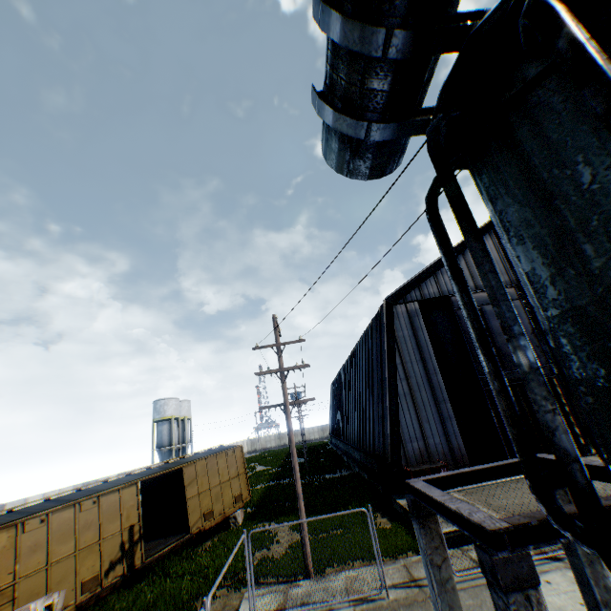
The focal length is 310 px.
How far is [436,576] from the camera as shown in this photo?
14.0 feet

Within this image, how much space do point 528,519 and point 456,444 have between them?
56.3ft

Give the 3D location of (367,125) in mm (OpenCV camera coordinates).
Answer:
(442, -1291, 2191)

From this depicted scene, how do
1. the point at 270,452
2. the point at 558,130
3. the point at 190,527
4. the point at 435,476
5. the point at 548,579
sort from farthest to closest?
the point at 270,452
the point at 190,527
the point at 548,579
the point at 435,476
the point at 558,130

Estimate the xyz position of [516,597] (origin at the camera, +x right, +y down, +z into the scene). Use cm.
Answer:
(173, 239, 250)

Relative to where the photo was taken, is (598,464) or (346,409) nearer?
(598,464)

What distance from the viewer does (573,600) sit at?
7.01 metres

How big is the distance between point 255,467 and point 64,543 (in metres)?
37.0

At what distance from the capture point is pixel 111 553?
1189 cm

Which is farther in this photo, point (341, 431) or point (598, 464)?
point (341, 431)

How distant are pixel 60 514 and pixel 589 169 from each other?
634 inches

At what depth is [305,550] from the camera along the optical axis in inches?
422

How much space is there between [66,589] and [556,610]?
553 inches

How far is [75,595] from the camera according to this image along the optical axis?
1054 centimetres

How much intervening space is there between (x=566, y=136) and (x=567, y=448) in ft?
4.54

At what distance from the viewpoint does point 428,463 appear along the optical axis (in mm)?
16484

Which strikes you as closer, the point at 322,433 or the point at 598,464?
the point at 598,464

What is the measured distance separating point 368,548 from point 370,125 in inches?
564

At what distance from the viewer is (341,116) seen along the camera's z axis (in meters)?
2.21

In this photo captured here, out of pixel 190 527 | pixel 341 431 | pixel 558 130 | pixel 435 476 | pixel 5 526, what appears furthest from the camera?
pixel 341 431

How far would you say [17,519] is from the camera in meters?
9.97

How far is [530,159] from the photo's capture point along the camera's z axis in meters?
1.55

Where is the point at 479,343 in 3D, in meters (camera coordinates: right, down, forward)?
(1.14, 0.25, 1.99)
